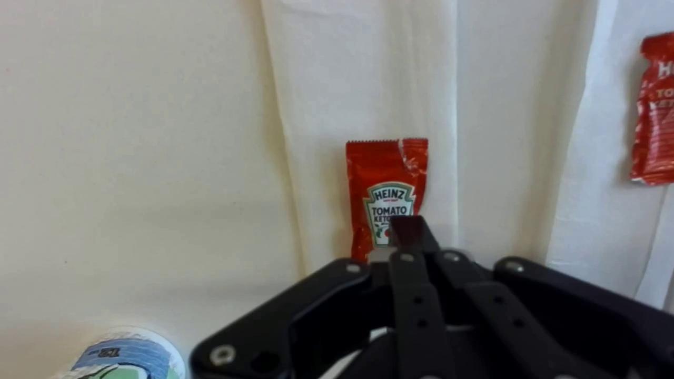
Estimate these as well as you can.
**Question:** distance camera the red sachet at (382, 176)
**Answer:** Roughly 187 mm from the viewpoint.

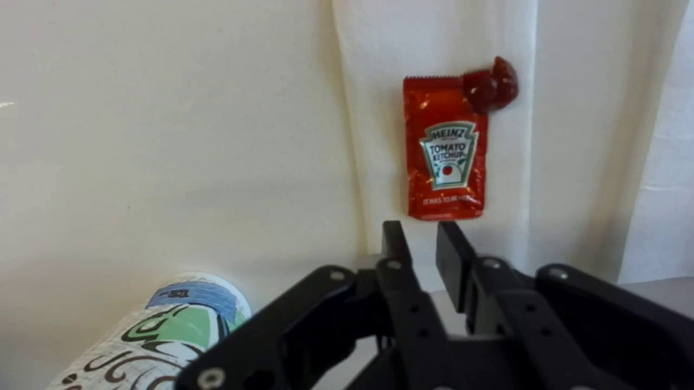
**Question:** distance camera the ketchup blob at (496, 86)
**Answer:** Roughly 170 mm from the viewpoint.

